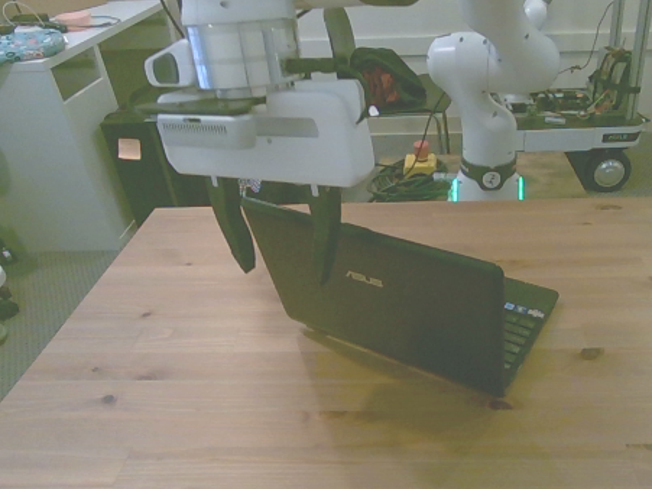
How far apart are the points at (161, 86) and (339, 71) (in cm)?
15.6
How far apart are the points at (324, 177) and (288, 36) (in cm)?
10.7
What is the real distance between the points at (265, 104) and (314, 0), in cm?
10.7
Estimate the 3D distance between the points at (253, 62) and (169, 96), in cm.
9.8
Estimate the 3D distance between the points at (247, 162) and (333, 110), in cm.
9.9
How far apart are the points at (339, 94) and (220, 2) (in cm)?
10.1
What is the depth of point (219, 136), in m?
0.466
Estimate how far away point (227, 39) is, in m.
0.398
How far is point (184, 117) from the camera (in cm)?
47.8
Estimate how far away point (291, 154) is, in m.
0.441
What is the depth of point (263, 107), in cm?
43.5
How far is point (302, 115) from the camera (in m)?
0.425
